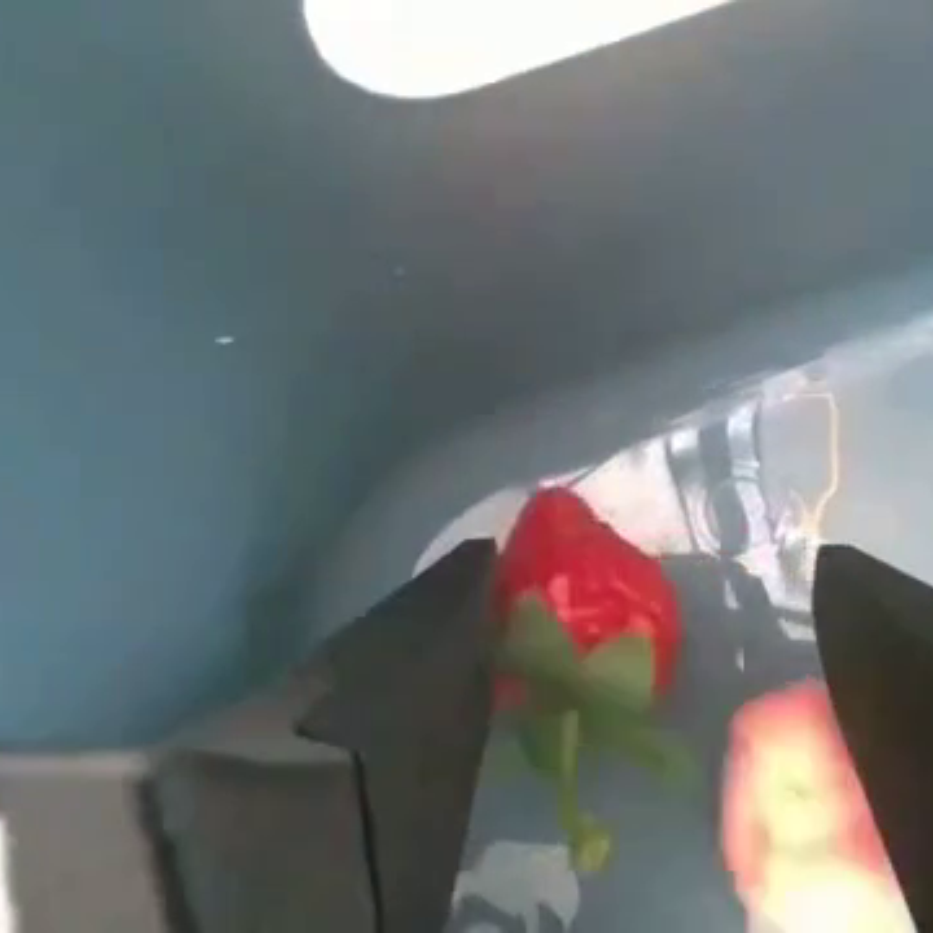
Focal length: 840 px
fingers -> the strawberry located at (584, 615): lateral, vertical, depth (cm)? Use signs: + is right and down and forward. (-1.0, 0.4, 0.3)
